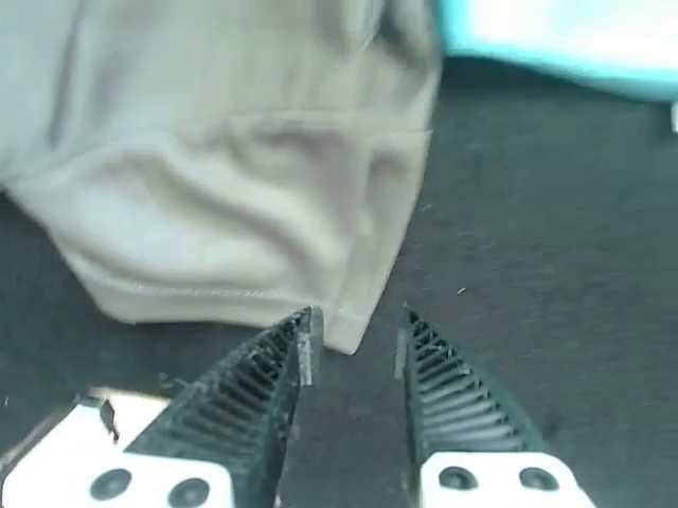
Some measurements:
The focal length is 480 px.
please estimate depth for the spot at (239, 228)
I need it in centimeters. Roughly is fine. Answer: 20
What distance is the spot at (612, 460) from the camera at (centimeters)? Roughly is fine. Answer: 25
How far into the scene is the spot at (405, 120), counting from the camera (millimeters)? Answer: 194
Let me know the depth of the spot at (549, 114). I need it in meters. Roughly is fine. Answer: 0.20
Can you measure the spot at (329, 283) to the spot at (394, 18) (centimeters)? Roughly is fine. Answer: 11
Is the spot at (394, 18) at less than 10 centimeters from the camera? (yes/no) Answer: No.
